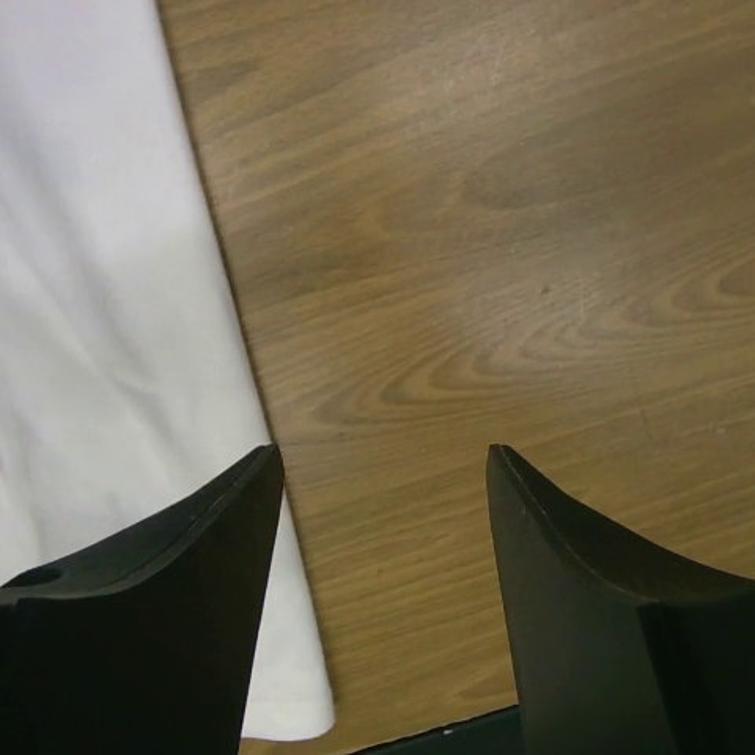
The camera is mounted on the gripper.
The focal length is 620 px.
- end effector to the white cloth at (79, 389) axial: 8 centimeters
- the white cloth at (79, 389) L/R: left
